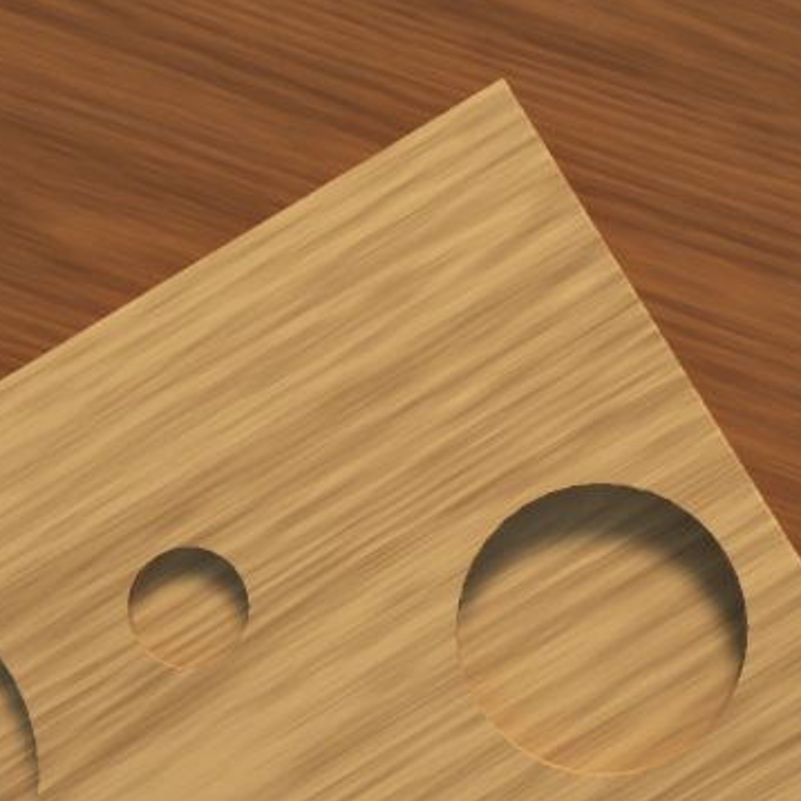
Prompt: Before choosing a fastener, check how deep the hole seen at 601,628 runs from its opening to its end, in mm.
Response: ~5 mm

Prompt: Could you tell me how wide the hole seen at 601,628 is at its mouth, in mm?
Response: ~34 mm

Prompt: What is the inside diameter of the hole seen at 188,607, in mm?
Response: ~14 mm

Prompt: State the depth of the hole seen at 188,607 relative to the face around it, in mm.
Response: ~3 mm

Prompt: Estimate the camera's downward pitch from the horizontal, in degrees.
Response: ~84°

